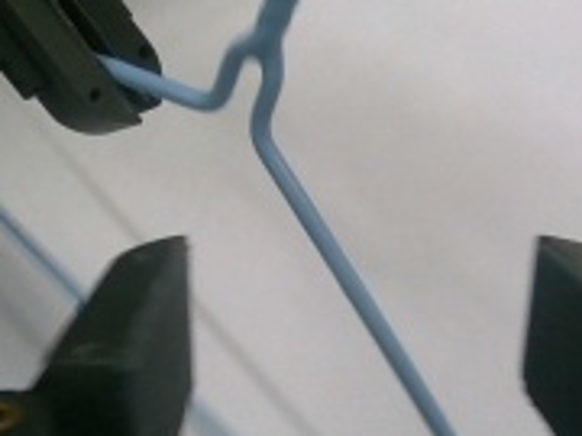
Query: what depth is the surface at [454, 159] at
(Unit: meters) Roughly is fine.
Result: 0.32m
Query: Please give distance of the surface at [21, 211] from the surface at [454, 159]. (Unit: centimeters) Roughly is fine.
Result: 20cm
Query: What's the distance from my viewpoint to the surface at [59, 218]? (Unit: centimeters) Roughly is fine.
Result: 31cm
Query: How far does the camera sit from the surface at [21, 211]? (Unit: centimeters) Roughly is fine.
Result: 32cm
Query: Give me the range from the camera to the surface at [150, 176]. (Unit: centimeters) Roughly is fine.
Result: 33cm
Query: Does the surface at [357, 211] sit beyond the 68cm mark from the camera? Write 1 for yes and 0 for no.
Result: 0
